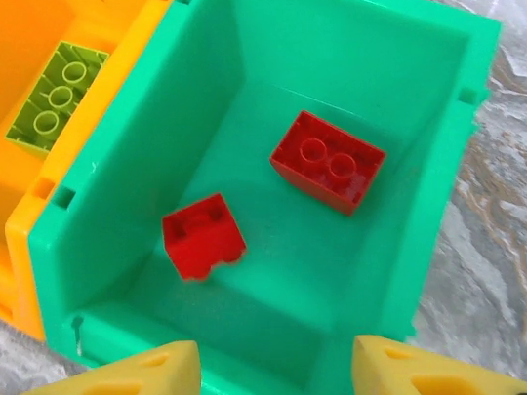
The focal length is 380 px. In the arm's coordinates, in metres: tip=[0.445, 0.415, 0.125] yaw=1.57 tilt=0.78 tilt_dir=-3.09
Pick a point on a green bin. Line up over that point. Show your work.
Green bin: at (349, 46)
Going straight down, the gripper lands at: (285, 350)
Error right in the picture ≈ 0.033 m
Error up in the picture ≈ 0.126 m
Picture right, in the arm's axes = (cos(yaw), sin(yaw)) = (cos(1.57), sin(1.57)) = (0.001, 1.000)
Picture up, in the arm's axes = (-sin(yaw), cos(yaw)) = (-1.000, 0.001)
Move = error right × picture right + error up × picture up = 0.033 × (0.001, 1.000) + 0.126 × (-1.000, 0.001) = (-0.126, 0.033) m
Goal = tip + move = (0.445, 0.415) + (-0.126, 0.033) = (0.319, 0.448) m
Length of the move = √((-0.126)² + 0.033²) = 0.130 m
Lined up before the move (within 0.02 m)? 0.130 ≥ 0.02, so no
